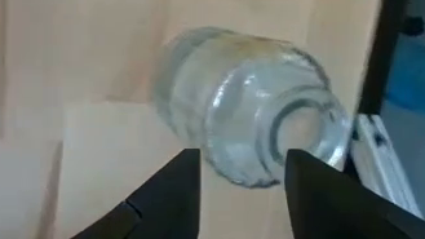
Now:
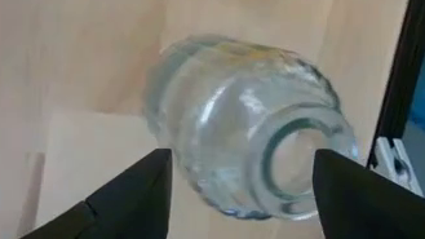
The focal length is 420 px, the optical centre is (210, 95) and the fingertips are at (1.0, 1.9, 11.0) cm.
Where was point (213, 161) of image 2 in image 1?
[224, 138]
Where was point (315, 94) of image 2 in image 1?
[310, 78]
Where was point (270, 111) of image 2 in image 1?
[273, 94]
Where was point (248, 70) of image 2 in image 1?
[251, 59]
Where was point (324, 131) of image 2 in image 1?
[318, 108]
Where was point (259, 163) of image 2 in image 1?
[265, 137]
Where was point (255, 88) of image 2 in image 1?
[258, 74]
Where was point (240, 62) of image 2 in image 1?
[244, 52]
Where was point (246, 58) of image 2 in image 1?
[248, 48]
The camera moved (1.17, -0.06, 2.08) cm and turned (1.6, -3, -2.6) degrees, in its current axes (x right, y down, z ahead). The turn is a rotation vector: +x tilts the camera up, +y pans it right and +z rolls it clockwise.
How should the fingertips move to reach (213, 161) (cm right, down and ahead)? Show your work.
In image 1: (224, 138)
Lens distortion: small
With the camera's turn undone = (224, 138) rotated by (-1.6, 3, 2.6) degrees = (244, 151)
Disparity in x = 244 - 213 = 31 px
Pixels from centre = 244 - 210 = 34 px
Depth = (focal length * move right - pixels from centre * move ahead) / disparity = (420 * 1.17 - 34 * 2.08) / 31 = (491.4 - 70.72) / 31 = 420.68 / 31 = 13.6 cm
Right of the camera = (x - centre x) * depth / focal length = (213 - 210) * 13.6 / 420 = 0.1 cm
Down from the camera = (y - centre y) * depth / focal length = (161 - 95) * 13.6 / 420 = 2.1 cm
From the fingertips = (right, down, depth) - fingertips = (0.1, 2.1, 13.6) - (1.0, 1.9, 11.0) = (-0.9, 0.2, 2.6) cm
Is that point where the fingertips would close? no
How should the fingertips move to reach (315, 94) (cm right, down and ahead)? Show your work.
In image 1: (310, 78)
Lens distortion: small
With the camera's turn undone = (310, 78) rotated by (-1.6, 3, 2.6) degrees = (334, 95)
Disparity in x = 334 - 315 = 19 px
Pixels from centre = 334 - 210 = 124 px
Depth = (focal length * move right - pixels from centre * move ahead) / disparity = (420 * 1.17 - 124 * 2.08) / 19 = (491.4 - 257.92) / 19 = 233.48 / 19 = 12.3 cm
Right of the camera = (x - centre x) * depth / focal length = (315 - 210) * 12.3 / 420 = 3.1 cm
Down from the camera = (y - centre y) * depth / focal length = (94 - 95) * 12.3 / 420 = 0.0 cm
From the fingertips = (right, down, depth) - fingertips = (3.1, 0.0, 12.3) - (1.0, 1.9, 11.0) = (2.1, -1.9, 1.3) cm
Is that point where the fingertips would close? no
